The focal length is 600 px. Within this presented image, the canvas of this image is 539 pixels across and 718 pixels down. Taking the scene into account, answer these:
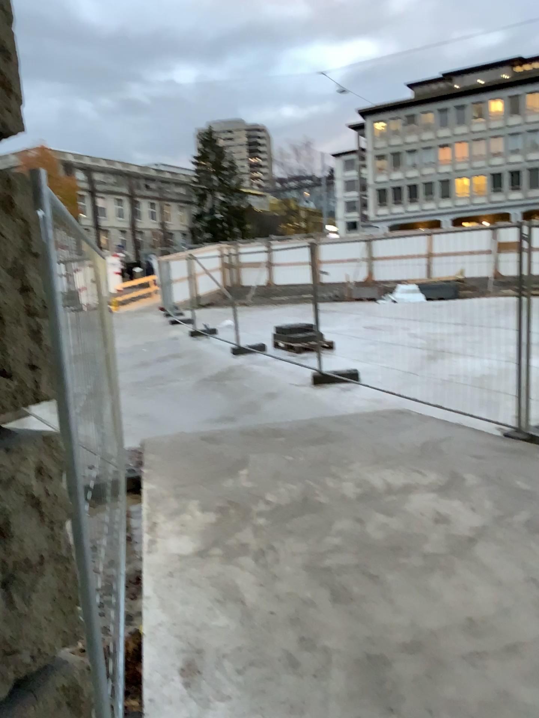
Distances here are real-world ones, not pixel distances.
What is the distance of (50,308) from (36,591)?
22.4 inches

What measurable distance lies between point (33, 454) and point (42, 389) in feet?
0.40

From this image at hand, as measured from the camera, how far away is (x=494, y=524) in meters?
3.34

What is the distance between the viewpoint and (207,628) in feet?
8.07

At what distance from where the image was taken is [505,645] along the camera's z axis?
223 cm

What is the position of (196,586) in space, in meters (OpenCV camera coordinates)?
(-0.34, 1.12, 2.84)

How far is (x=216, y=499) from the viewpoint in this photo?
4.07 meters

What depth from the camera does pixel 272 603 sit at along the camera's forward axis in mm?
2623

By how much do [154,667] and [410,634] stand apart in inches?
39.1

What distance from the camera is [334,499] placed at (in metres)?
3.90

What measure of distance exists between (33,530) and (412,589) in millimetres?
2033

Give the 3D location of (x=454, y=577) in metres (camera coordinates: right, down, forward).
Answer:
(0.87, 1.06, 2.77)

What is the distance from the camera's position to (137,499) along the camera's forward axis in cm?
427

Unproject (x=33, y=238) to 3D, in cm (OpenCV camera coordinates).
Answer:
(-44, -21, 112)

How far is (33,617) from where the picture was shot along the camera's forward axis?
116 centimetres

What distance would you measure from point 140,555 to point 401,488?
177 centimetres

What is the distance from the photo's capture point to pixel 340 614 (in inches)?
98.7
